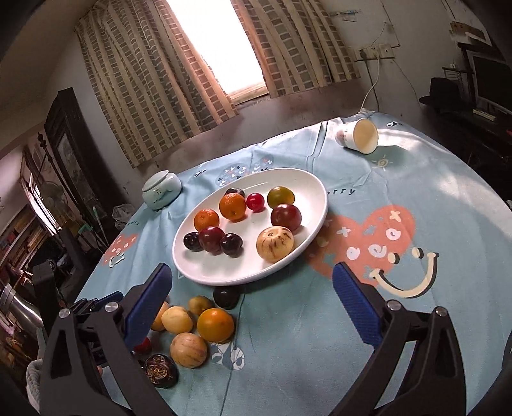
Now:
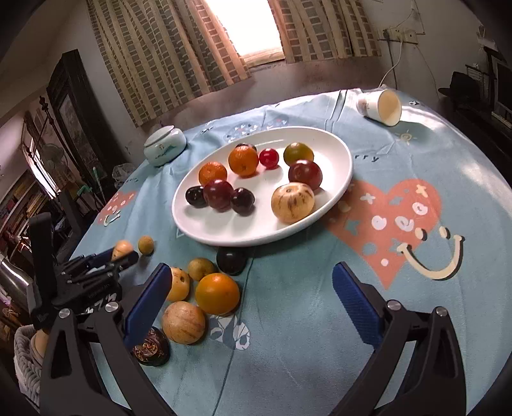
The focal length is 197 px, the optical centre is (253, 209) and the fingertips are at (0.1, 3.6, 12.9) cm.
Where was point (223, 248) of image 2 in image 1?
[218, 287]
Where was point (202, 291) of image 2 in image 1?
[202, 323]
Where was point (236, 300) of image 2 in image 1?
[231, 329]
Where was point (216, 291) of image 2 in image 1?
[214, 322]
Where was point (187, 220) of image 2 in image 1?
[186, 263]
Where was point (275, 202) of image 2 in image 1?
[259, 245]
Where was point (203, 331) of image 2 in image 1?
[205, 356]
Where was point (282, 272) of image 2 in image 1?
[269, 304]
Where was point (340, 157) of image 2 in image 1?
[317, 196]
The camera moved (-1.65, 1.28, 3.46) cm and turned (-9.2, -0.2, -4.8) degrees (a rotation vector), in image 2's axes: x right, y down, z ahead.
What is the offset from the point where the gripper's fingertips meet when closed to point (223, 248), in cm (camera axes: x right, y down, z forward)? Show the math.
Match in image 1: (218, 287)
Lens distortion: small
With the camera's turn undone = (218, 287) rotated by (9.2, 0.2, 4.8) degrees = (216, 249)
Shift in x = 216 - 223 = -7 px, too small to triangulate
Depth by eye ~ 19.6 cm
Right of the camera = (x - centre x) * depth / focal length = (223 - 253) * 19.6 / 197 = -3.0 cm
Down from the camera = (y - centre y) * depth / focal length = (248 - 209) * 19.6 / 197 = 3.9 cm
From the fingertips = (right, down, depth) - fingertips = (-3.0, 3.9, 19.6) - (0.1, 3.6, 12.9) = (-3.1, 0.3, 6.7) cm
Would the fingertips close on that exact spot? no
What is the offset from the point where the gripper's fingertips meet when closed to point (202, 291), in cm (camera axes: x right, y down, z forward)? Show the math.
Match in image 1: (202, 323)
Lens distortion: too large to triangulate
Depth by eye ~ 15.3 cm
Right of the camera ~ -4.3 cm
Down from the camera ~ 7.0 cm
From the fingertips = (right, down, depth) - fingertips = (-4.3, 7.0, 15.3) - (0.1, 3.6, 12.9) = (-4.4, 3.4, 2.4) cm
Would the fingertips close on that exact spot? no
